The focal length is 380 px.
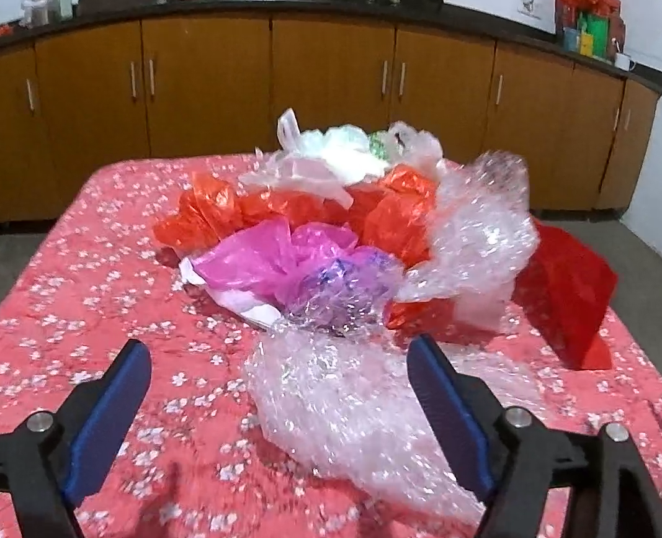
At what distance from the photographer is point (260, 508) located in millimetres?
154

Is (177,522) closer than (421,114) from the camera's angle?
Yes

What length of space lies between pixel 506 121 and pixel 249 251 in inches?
51.34

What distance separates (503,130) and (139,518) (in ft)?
4.780

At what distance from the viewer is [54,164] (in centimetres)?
98.4

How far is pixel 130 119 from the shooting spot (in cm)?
97.1

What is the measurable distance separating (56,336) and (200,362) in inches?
4.31

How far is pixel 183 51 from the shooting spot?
89.4cm

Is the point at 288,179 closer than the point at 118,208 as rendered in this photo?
Yes

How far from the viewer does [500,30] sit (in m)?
1.012

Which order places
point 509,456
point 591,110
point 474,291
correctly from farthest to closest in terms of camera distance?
point 591,110 > point 474,291 > point 509,456

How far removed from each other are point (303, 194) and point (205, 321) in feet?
0.387

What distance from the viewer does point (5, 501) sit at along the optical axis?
114 millimetres

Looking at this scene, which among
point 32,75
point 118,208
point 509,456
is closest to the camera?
point 509,456

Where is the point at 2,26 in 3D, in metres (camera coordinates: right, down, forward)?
(-1.371, -1.025, 0.906)

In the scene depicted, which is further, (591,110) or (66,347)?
(591,110)

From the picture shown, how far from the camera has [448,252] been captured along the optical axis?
0.191 metres

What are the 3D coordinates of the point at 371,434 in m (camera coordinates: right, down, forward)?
(0.020, 0.074, 0.159)

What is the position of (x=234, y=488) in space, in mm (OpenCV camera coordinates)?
(-43, 108, 160)

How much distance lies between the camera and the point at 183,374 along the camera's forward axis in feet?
0.695

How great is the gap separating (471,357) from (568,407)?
0.089 metres

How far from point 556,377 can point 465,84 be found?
115.2 cm

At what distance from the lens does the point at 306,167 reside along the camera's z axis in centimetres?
25.6
